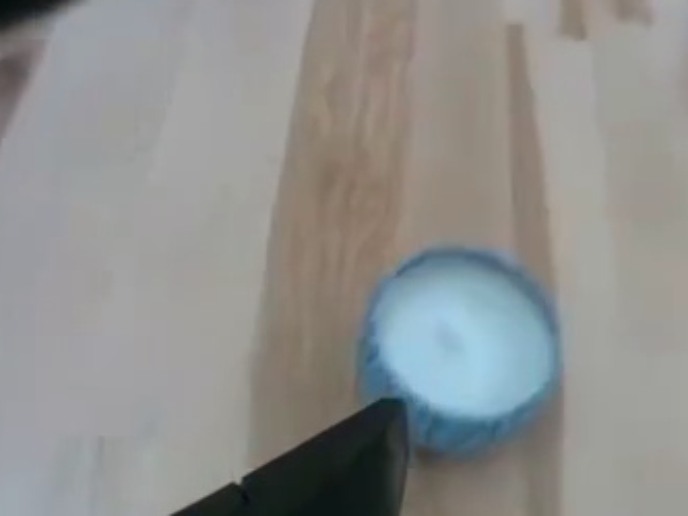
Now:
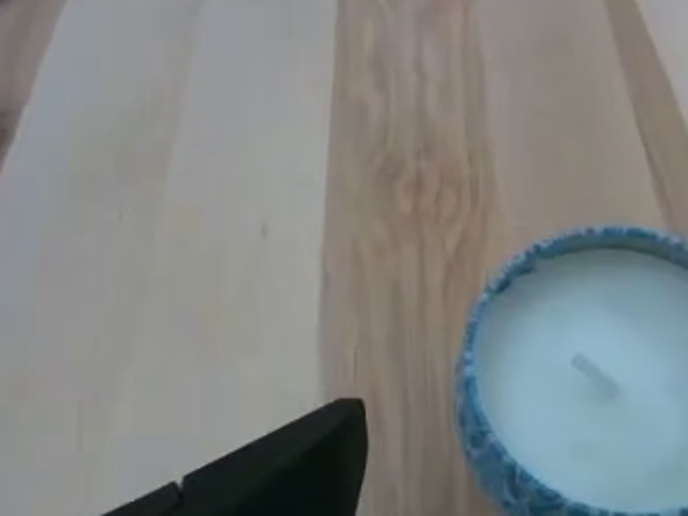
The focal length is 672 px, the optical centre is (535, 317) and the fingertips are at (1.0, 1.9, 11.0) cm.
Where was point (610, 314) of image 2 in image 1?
[467, 301]
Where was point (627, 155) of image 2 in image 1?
[500, 196]
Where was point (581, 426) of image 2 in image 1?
[436, 362]
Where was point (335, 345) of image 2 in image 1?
[274, 288]
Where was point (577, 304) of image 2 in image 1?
[448, 291]
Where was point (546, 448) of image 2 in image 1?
[413, 370]
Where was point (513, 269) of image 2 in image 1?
[410, 261]
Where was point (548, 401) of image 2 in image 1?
[418, 352]
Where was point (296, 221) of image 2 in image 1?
[254, 195]
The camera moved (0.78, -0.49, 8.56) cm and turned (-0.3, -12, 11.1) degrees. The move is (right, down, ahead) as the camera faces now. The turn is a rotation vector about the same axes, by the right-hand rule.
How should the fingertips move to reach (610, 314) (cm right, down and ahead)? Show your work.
Same point in image 1: (467, 301)
Lens distortion: small, but the parallax is too slight for a reliable depth
Depth: about 13.7 cm
Right of the camera = (x - centre x) * depth / focal length = (610 - 535) * 13.7 / 672 = 1.5 cm
Down from the camera = (y - centre y) * depth / focal length = (314 - 317) * 13.7 / 672 = -0.1 cm
Offset = (right, down, depth) - fingertips = (1.5, -0.1, 13.7) - (1.0, 1.9, 11.0) = (0.5, -2.0, 2.7) cm
Would the fingertips close on that exact spot? no
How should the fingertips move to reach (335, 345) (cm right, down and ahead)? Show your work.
Same point in image 1: (274, 288)
Lens distortion: small
Without the rotation = (274, 288) rotated by (0.3, 12, -11.1) degrees = (424, 321)
Disparity in x = 424 - 335 = 89 px
Pixels from centre = 424 - 535 = -111 px
Depth = (focal length * move right - pixels from centre * move ahead) / disparity = (672 * 0.78 - (-111) * 8.56) / 89 = (524.16 - (-950.16)) / 89 = 1474.32 / 89 = 16.6 cm
Right of the camera = (x - centre x) * depth / focal length = (335 - 535) * 16.6 / 672 = -4.9 cm
Down from the camera = (y - centre y) * depth / focal length = (345 - 317) * 16.6 / 672 = 0.7 cm
Offset = (right, down, depth) - fingertips = (-4.9, 0.7, 16.6) - (1.0, 1.9, 11.0) = (-5.9, -1.2, 5.6) cm
Would the fingertips close on that exact spot? no
